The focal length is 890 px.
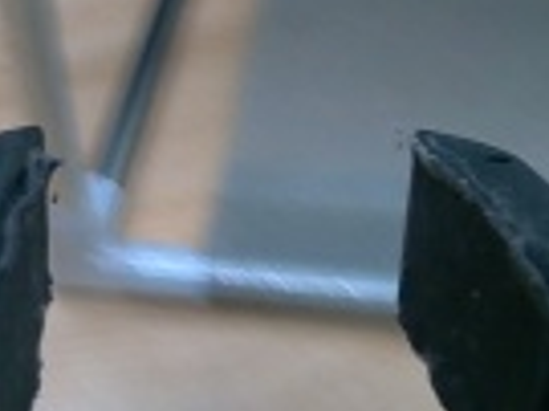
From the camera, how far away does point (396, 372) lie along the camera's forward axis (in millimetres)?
188

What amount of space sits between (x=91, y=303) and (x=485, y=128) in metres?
0.111

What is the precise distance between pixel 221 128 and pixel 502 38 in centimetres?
8.7

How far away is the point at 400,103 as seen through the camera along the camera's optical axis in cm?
24.3

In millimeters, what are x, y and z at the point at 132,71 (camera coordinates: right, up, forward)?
(-41, 39, 250)

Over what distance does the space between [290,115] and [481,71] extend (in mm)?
56

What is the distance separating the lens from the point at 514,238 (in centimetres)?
8.4

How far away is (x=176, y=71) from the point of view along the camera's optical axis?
0.251 meters

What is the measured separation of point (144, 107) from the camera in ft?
0.789

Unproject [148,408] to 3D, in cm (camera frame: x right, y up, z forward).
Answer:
(-2.6, -4.1, 17.9)

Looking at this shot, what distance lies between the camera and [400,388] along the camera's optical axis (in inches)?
7.30

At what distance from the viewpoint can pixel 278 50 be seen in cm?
25.8

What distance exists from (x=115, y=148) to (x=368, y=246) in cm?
7.0

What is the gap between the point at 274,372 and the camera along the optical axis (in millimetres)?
186

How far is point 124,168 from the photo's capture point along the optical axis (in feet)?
0.737

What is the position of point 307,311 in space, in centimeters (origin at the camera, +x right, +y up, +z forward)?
(0.6, -2.3, 19.7)
